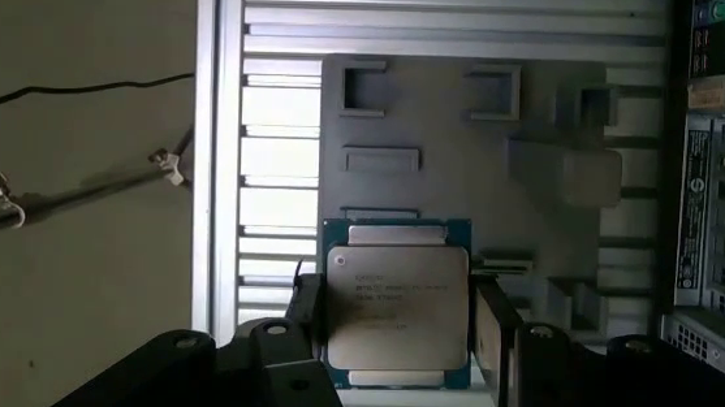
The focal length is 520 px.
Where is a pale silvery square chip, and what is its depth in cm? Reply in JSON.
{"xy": [397, 299], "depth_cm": 15.4}
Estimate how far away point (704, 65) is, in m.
0.36
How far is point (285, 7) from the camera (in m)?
0.40
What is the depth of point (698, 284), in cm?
37.9
